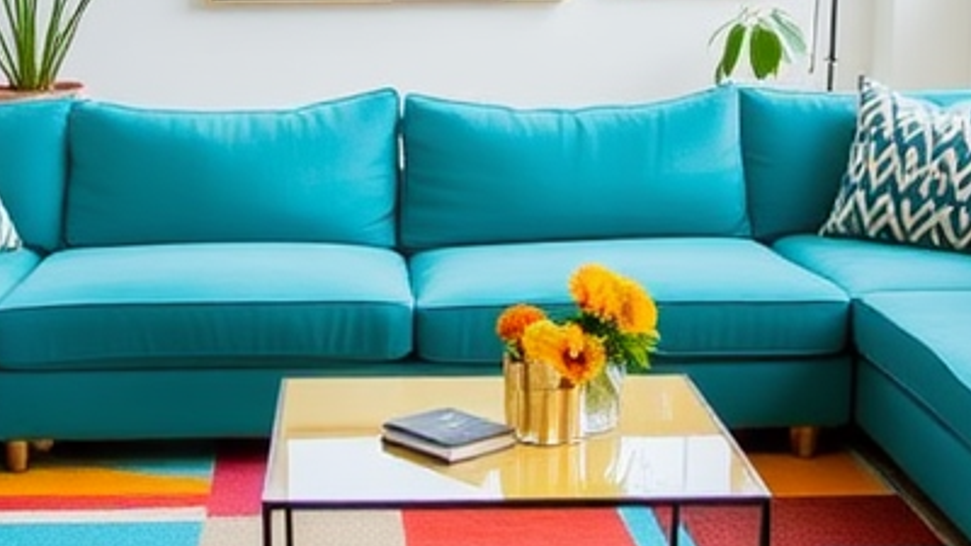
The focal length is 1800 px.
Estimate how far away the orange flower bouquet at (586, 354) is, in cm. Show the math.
Edges: (584, 265), (582, 440)
Real size ≈ 29.8 cm
Apparent size = sqrt((584 - 582)^2 + (440 - 265)^2) = 175 px
Depth = focal length * real size / apparent size = 1800 * 29.8 / 175 = 306.5 cm
